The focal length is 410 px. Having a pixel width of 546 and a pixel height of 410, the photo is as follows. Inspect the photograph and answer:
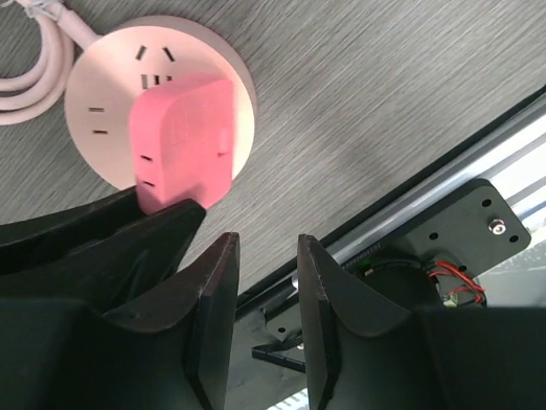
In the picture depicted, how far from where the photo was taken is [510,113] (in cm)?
24.7

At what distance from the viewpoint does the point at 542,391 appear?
0.030 meters

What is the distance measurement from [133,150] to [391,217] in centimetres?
18.2

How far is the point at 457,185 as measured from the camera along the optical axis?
0.272 meters

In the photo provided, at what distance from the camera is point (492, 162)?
10.32 inches

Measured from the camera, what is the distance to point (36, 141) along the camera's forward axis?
0.833 ft

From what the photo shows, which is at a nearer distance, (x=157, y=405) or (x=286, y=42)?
(x=157, y=405)

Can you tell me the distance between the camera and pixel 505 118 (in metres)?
0.249

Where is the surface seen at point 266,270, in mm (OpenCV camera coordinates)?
(-5, 49, 313)

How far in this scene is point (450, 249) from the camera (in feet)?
0.960

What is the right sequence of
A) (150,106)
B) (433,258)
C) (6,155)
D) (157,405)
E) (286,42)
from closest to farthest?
(157,405) < (150,106) < (286,42) < (6,155) < (433,258)

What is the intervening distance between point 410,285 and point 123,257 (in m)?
0.183

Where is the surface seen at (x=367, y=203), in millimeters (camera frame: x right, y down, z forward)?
(65, -1, 280)

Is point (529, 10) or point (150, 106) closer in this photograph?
point (150, 106)

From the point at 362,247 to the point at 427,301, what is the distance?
0.192ft

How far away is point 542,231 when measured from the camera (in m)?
0.287

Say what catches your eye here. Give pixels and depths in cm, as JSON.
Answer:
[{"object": "metal rail", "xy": [523, 118], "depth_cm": 24.7}]
